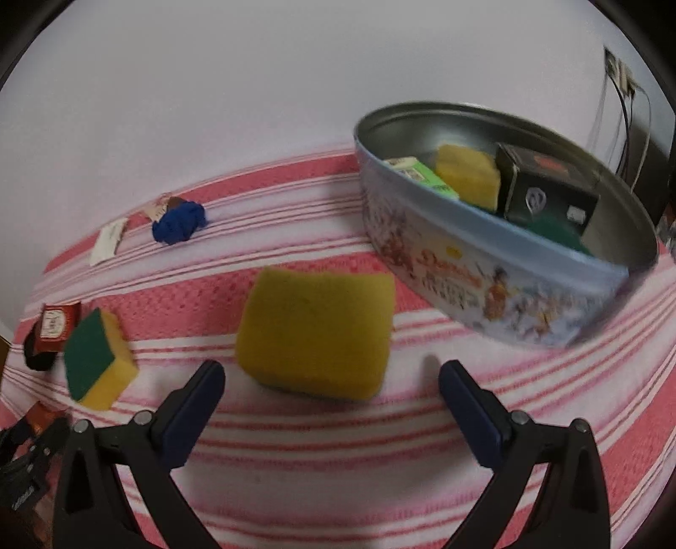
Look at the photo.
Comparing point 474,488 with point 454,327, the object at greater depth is point 454,327.
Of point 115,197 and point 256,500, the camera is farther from point 115,197.
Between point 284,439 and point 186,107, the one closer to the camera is point 284,439.
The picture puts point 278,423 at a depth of 11.0 cm.
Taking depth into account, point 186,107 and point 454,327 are 35.9 cm apart.
